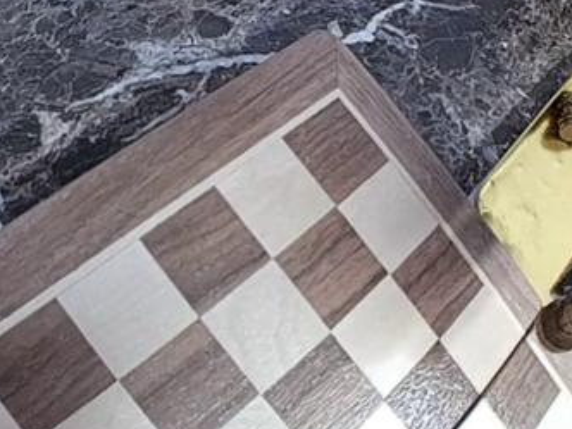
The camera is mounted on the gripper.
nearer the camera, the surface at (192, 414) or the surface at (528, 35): the surface at (192, 414)
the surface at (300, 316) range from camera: 18.5 cm
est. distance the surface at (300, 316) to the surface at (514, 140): 16.5 cm
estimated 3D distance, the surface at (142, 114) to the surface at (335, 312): 10.6 cm
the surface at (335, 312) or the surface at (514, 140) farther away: the surface at (514, 140)
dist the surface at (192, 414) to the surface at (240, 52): 15.3 cm
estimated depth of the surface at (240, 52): 24.7 cm
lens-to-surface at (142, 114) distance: 22.2 cm
